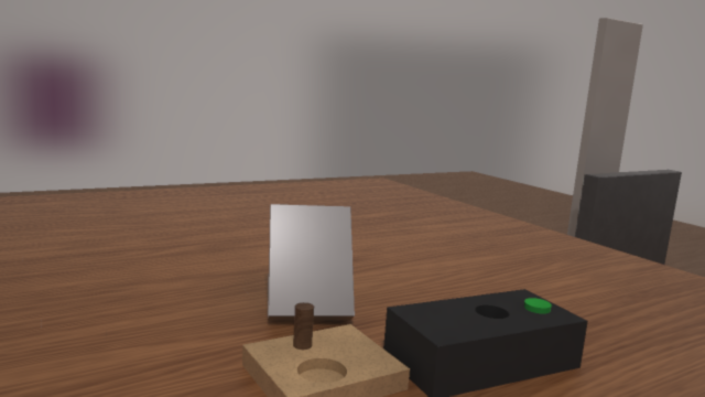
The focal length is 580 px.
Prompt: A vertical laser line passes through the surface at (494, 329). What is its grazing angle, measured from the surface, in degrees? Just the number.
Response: 90

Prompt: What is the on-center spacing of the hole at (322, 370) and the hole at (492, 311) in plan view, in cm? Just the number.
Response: 18

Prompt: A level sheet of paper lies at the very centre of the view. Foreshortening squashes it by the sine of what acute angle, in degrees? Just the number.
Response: 12

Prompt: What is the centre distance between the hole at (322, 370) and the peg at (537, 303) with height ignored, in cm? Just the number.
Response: 24

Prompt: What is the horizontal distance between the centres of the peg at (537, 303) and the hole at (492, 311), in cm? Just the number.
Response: 5

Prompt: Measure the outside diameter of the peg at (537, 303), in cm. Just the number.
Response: 3

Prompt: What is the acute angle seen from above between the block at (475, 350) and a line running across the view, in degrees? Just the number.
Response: 26

